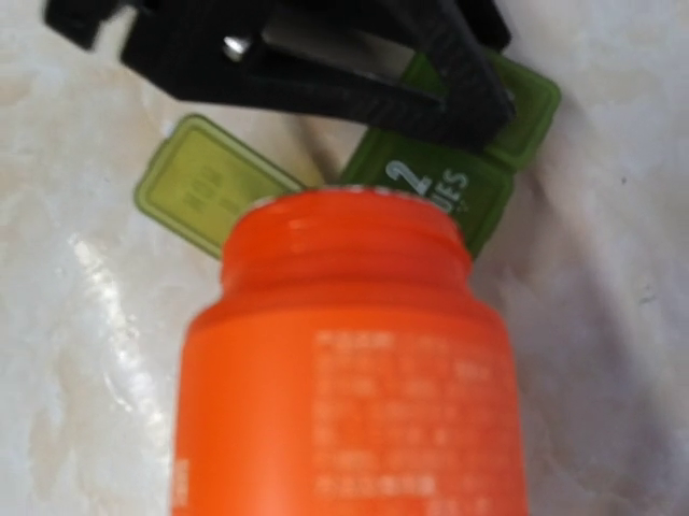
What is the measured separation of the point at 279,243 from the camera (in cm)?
7.3

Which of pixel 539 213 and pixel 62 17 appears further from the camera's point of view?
pixel 539 213

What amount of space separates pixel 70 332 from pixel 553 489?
155 mm

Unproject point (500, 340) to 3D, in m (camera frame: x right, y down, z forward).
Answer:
(0.021, 0.011, 0.071)

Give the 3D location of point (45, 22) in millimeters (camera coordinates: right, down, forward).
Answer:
(-64, -52, 106)

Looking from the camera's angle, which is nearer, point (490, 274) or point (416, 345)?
point (416, 345)

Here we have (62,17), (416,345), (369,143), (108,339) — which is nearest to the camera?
(416,345)

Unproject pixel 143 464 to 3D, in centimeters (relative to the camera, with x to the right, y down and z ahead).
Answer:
(-5.9, 6.3, 15.5)

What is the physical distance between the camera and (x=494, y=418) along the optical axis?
2.49 inches

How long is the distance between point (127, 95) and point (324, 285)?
5.81 inches

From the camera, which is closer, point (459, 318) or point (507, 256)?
point (459, 318)

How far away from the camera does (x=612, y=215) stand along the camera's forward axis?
155mm

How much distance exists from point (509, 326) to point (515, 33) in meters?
0.095

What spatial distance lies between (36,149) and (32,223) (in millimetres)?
27

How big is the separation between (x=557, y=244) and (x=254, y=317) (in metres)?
0.118

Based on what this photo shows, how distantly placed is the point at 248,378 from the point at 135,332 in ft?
0.378

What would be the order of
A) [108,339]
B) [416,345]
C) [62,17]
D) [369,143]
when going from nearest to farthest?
[416,345], [62,17], [369,143], [108,339]

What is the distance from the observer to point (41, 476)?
0.157 metres

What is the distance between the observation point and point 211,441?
0.203ft

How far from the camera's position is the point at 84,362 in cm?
16.3

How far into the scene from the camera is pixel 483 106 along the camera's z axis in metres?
0.124

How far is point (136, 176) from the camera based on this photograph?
17.2 centimetres

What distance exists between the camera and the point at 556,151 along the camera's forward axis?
0.160 m
